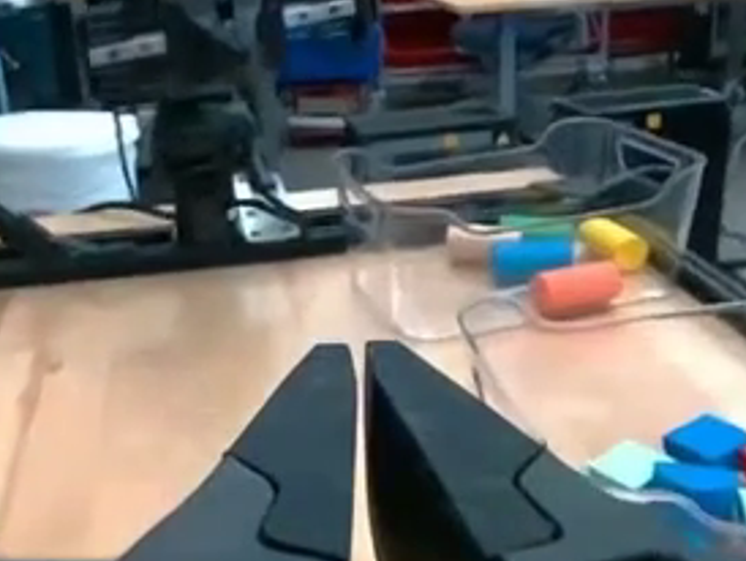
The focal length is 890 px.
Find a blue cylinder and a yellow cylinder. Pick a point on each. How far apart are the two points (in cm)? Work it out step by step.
Blue cylinder: at (526, 257), depth ≈ 70.2 cm
Yellow cylinder: at (605, 235), depth ≈ 72.9 cm
Gap in the image plane ≈ 7.5 cm
Depth gap = 72.9 − 70.2 = 2.7 cm
Distance = √(gap in the image plane² + depth gap²) = √(7.5² + 2.7²) = 8.0 cm
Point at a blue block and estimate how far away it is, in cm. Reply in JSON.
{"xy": [709, 439], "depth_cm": 46.3}
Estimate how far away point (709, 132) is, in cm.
257.7
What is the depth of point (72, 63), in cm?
257.5
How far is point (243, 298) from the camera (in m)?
0.734
